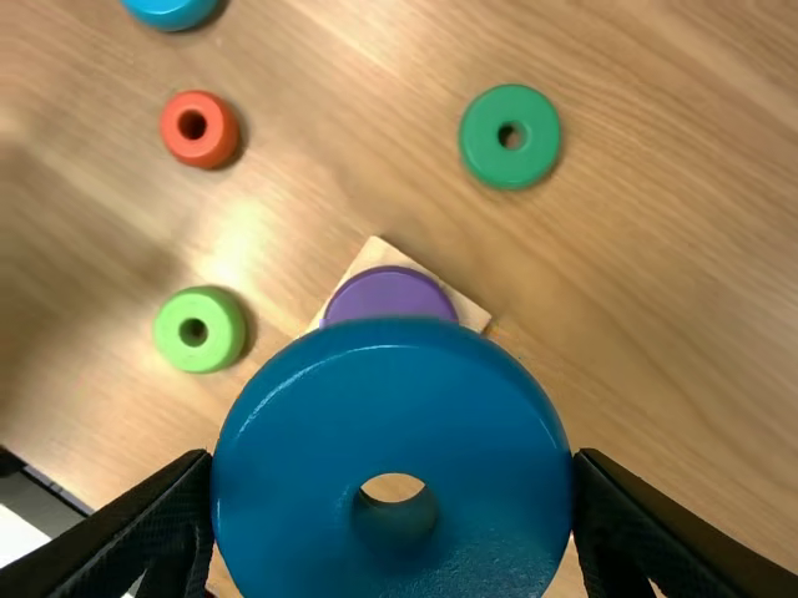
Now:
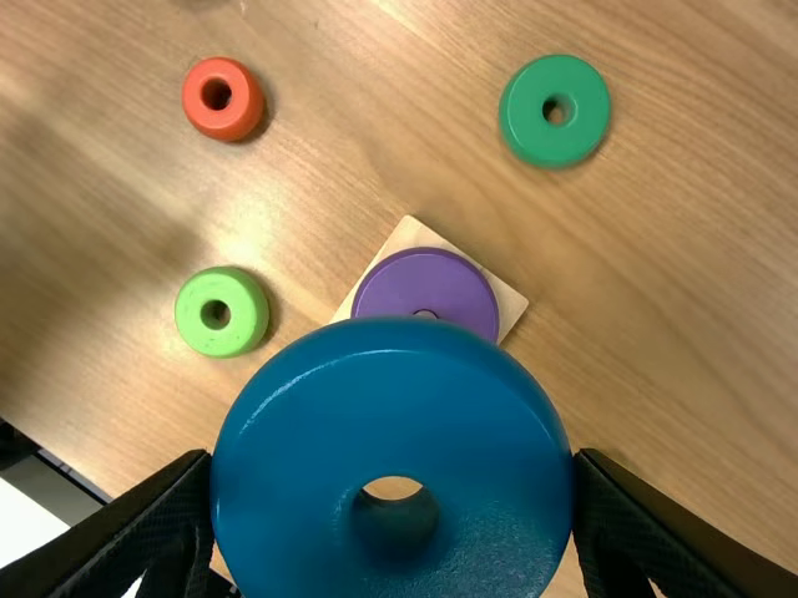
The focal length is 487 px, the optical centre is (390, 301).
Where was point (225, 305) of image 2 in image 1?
[202, 323]
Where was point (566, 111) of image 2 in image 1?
[521, 136]
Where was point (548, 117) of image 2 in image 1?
[504, 142]
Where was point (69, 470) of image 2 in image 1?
[53, 485]
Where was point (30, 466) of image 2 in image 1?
[14, 482]
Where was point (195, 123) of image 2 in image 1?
[173, 152]
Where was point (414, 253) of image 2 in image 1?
[381, 271]
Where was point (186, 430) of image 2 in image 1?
[166, 444]
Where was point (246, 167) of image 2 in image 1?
[221, 192]
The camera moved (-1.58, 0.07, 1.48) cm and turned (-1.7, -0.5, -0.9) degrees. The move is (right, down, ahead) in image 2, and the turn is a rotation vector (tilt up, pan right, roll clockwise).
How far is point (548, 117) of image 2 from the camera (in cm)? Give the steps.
Same point in image 1: (504, 142)
Lens distortion: small
With the camera's turn undone = (504, 142) rotated by (1.7, 0.5, 0.9) degrees = (512, 127)
Parallax in x = 512 − 548 = -36 px
Pixels from centre = 512 − 390 = 122 px
Depth = (focal length × move right − pixels from centre × move ahead) ÷ parallax = (487 × (-1.58) − 122 × 1.48) ÷ (-36) = (-769.46 − 180.56) ÷ (-36) = -950.02 ÷ (-36) = 26.4 cm
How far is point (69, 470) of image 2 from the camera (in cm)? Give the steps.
Same point in image 1: (53, 485)
Lens distortion: small
With the camera's turn undone = (53, 485) rotated by (1.7, 0.5, 0.9) degrees = (60, 462)
Parallax in x = 60 − 69 = -9 px, too small to triangulate
Depth by eye ≈ 34.8 cm
